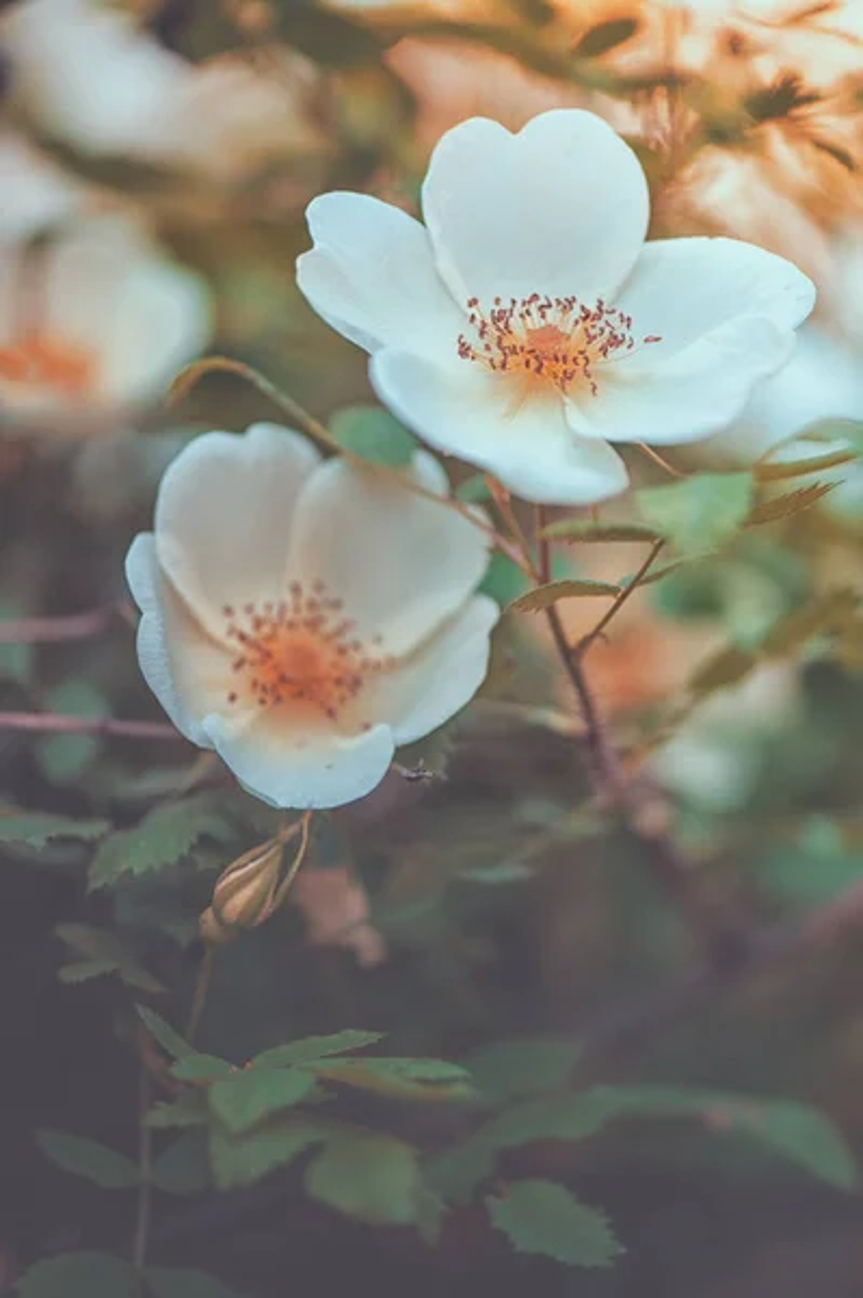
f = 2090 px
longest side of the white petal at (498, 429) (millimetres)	27
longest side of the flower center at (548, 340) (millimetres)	21
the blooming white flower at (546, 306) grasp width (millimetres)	50
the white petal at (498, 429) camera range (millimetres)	209
